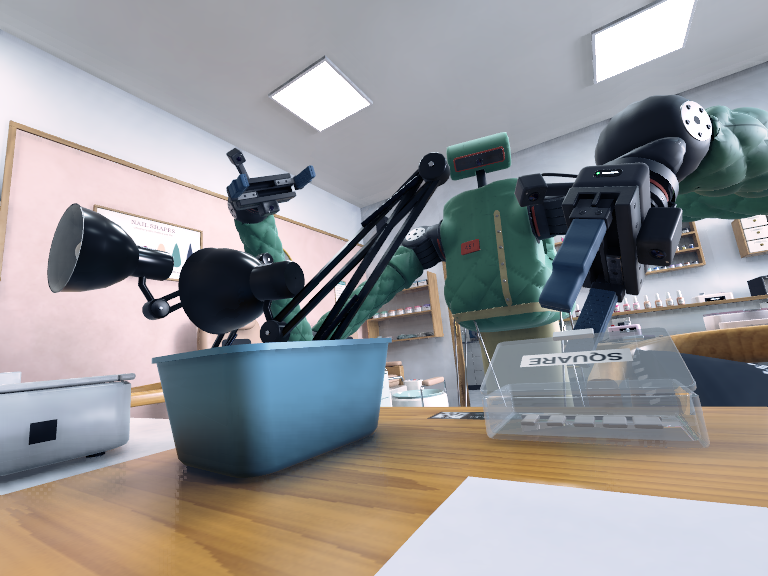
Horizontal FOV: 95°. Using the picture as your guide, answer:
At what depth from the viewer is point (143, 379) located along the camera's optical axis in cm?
237.8

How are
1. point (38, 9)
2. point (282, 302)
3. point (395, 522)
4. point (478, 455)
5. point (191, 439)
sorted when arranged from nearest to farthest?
point (395, 522) → point (478, 455) → point (191, 439) → point (282, 302) → point (38, 9)

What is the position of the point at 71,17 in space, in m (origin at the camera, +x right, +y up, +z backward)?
(-1.825, 1.579, -2.042)

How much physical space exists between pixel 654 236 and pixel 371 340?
22.8 centimetres

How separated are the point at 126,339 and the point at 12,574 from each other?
2.728 m

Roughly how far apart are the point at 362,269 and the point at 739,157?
1.232ft

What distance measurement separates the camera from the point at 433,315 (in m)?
4.055

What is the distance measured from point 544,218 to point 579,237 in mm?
869

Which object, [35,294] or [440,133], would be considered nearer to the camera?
[35,294]

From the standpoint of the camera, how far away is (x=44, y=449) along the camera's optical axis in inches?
13.80

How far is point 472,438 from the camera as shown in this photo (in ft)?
0.819

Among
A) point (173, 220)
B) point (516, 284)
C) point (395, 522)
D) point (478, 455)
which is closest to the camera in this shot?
point (395, 522)

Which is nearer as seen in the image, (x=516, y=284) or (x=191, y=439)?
(x=191, y=439)

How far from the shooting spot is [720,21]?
2.493m

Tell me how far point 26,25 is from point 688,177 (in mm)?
3291

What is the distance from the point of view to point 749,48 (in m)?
2.769

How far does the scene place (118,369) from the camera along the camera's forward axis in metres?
2.268

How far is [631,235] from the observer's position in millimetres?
264

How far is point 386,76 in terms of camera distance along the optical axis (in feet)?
8.865

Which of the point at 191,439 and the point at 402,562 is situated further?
the point at 191,439

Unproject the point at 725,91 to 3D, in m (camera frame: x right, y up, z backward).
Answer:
(2.977, 1.713, -3.049)

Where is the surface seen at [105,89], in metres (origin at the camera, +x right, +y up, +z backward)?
(-1.987, 1.416, -2.495)

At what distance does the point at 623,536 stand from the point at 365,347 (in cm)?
19.0
